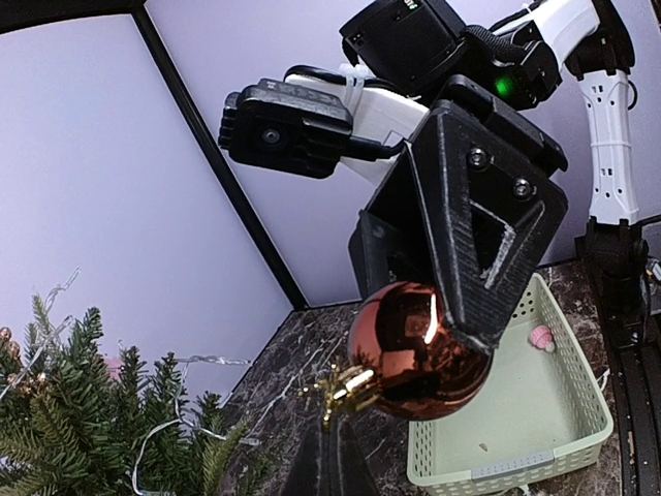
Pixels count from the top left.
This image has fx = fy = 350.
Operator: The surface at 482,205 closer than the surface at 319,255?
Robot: yes
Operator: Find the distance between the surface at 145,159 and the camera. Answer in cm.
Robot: 70.8
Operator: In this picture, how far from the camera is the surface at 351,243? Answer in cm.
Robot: 16.8
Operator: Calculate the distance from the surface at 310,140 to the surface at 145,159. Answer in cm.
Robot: 70.5
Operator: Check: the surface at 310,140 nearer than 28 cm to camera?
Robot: yes
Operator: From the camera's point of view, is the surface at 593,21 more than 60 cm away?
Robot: no
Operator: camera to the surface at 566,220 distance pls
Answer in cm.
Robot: 58.4
